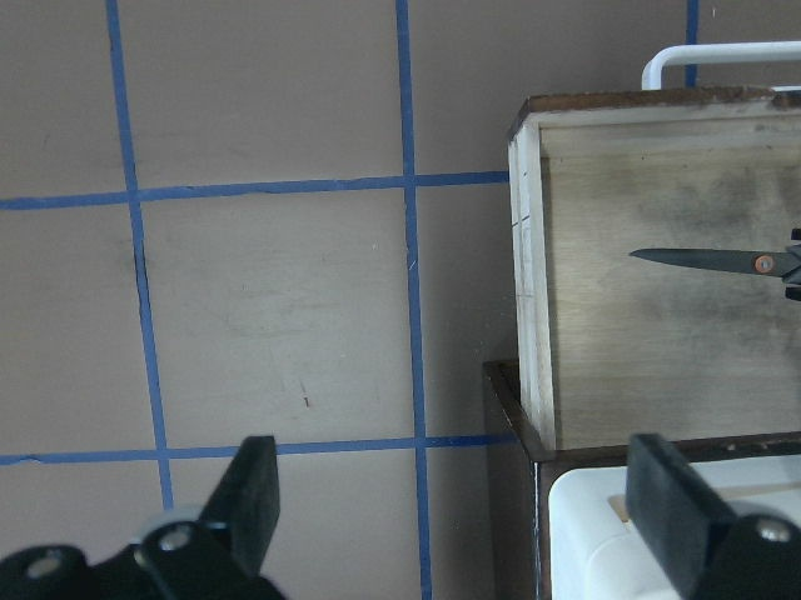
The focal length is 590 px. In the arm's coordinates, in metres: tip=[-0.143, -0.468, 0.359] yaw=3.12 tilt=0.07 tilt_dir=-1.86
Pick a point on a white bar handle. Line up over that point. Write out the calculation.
White bar handle: pixel (755, 50)
Going straight down, the gripper lands at: (426, 285)
Offset right in the image ≈ 0.202 m
Offset up in the image ≈ 0.158 m
Image right, in the arm's axes = (cos(yaw), sin(yaw)) = (cos(3.12), sin(3.12)) = (-1.000, 0.022)
Image up, in the arm's axes = (-sin(yaw), cos(yaw)) = (-0.022, -1.000)
Move = offset right * image right + offset up * image up = 0.202 * (-1.000, 0.022) + 0.158 * (-0.022, -1.000) = (-0.205, -0.154) m
Target = tip + move = (-0.143, -0.468) + (-0.205, -0.154) = (-0.348, -0.622) m
Distance to move = sqrt((-0.205)^2 + (-0.154)^2) = 0.256 m
Lined up to begin with (within 0.02 m)? 0.256 >= 0.02, so no
